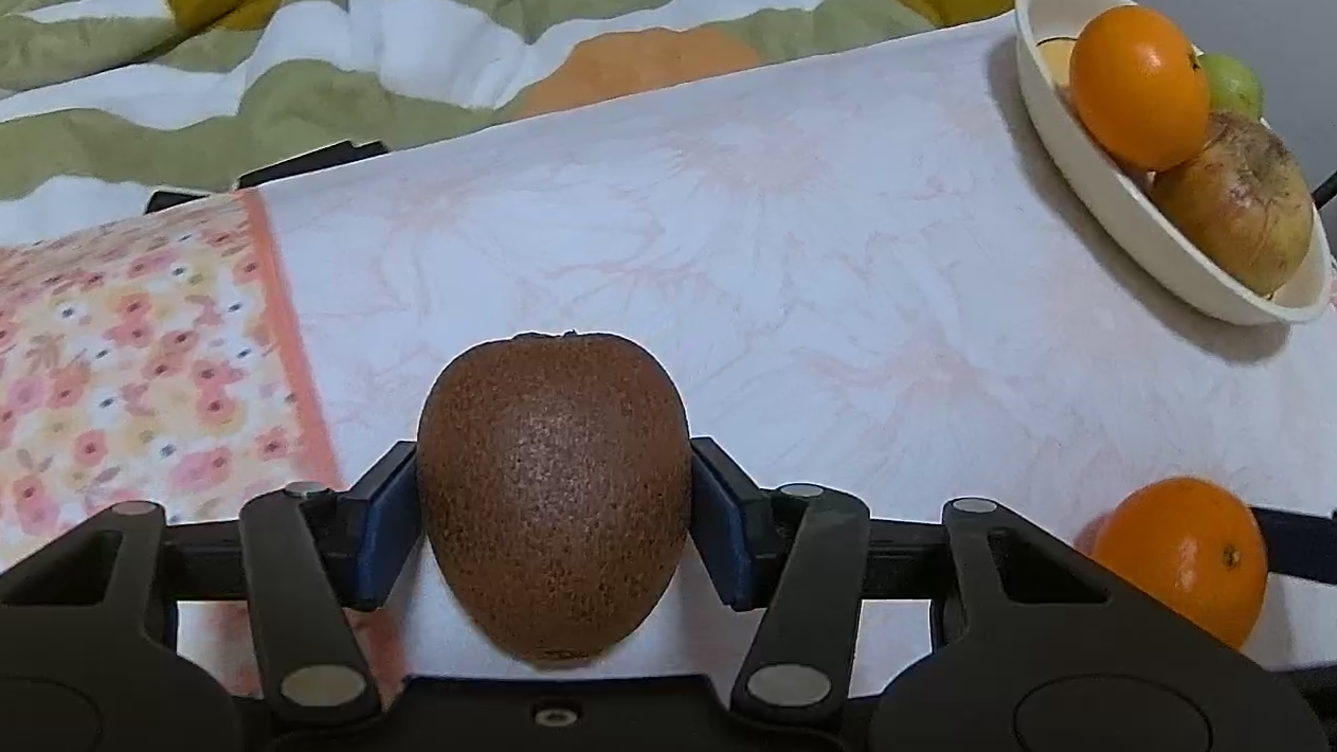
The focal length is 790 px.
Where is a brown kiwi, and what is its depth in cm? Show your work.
Position in the image: (554, 451)
Edges: (421, 500), (689, 494)
Apparent span = sqrt((689 - 421)**2 + (500 - 494)**2) = 268 px
Real span ~ 4.7 cm
Depth = focal length * real span / apparent span = 790 * 4.7 / 268 = 13.9 cm
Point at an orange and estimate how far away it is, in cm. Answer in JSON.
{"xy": [1136, 78], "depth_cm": 19.7}
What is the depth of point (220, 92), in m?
0.46
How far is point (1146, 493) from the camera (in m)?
0.16
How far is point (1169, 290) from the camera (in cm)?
24.2
